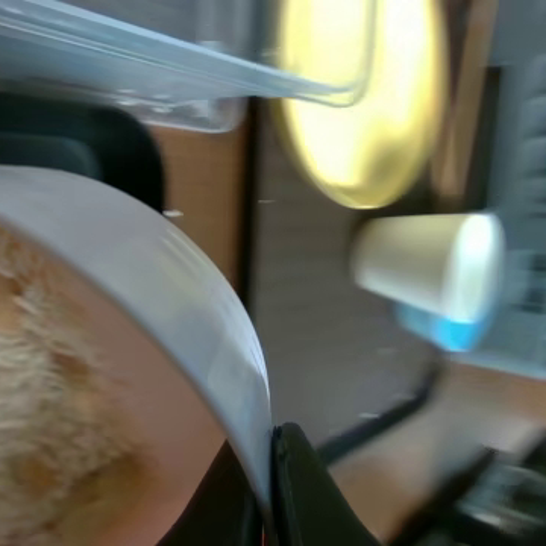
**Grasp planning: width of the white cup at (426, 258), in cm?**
6.7 centimetres

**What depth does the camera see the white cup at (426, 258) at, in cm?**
33.0 centimetres

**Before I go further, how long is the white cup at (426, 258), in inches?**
4.7 inches

